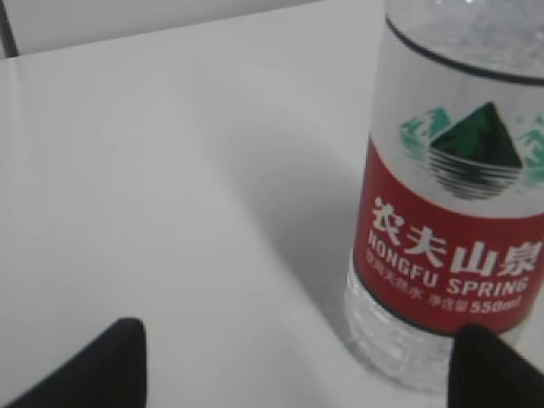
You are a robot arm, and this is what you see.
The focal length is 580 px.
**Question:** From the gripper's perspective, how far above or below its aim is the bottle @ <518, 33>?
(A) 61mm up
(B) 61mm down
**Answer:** A

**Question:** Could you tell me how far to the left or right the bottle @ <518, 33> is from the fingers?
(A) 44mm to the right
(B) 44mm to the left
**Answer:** A

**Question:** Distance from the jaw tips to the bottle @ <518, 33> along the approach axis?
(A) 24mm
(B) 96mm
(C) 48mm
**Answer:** A

